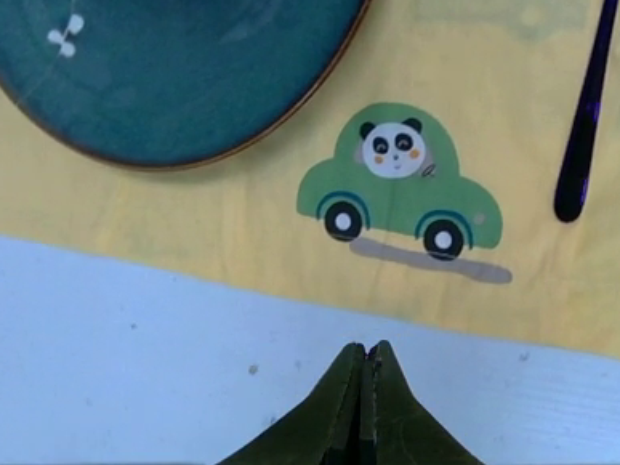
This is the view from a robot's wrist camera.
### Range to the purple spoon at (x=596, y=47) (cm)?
23 cm, roughly.

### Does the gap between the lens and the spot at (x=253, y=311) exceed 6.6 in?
yes

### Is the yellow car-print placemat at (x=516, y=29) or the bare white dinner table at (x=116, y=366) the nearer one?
The yellow car-print placemat is closer to the camera.

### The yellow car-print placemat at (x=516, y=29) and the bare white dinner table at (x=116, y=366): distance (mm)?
About 256 mm apart.

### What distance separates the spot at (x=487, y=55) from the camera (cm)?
It's roughly 24 cm from the lens.

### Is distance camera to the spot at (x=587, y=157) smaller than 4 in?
no

